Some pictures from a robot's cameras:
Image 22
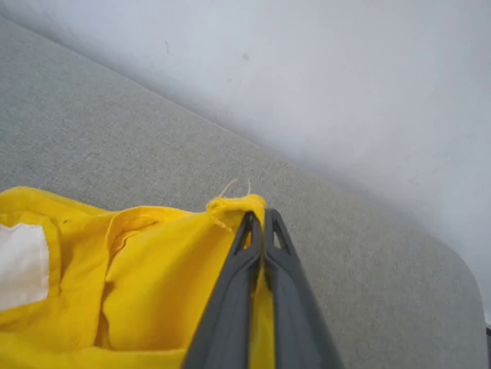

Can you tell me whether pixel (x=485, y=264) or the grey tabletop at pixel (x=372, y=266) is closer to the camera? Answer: The grey tabletop at pixel (x=372, y=266) is closest.
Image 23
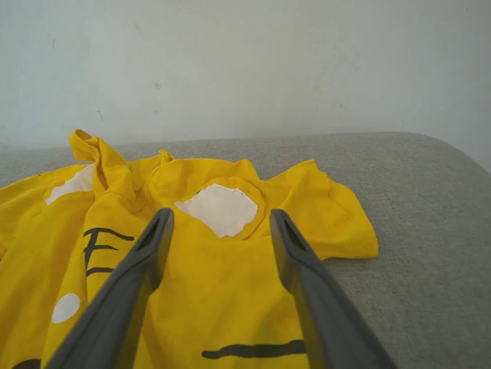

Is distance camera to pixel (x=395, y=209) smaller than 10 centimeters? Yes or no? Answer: No
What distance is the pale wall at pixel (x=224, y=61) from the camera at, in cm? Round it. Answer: It's roughly 38 centimeters from the lens.
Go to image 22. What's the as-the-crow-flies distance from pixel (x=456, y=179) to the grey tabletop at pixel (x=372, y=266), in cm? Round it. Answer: They're about 16 centimeters apart.
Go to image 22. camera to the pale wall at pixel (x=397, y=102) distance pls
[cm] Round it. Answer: 27 centimeters, roughly.
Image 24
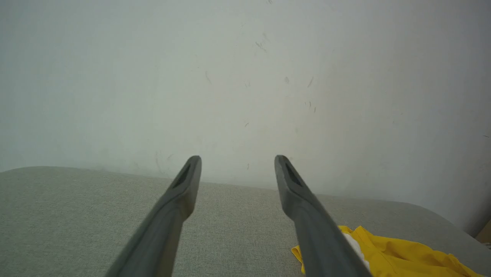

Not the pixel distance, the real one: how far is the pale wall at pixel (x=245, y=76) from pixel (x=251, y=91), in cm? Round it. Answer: I get 4 centimeters.
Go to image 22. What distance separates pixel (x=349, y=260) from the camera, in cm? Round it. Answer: Depth: 28 centimeters.
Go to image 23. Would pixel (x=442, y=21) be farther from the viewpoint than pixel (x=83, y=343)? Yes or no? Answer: Yes
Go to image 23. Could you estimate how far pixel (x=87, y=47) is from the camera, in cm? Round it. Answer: Roughly 36 centimeters.
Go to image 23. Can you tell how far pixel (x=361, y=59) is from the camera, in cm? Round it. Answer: Its depth is about 39 centimeters.
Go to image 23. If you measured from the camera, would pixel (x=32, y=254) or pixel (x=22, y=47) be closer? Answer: Looks like pixel (x=32, y=254).
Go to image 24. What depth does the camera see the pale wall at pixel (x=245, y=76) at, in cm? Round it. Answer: That's 47 centimeters.
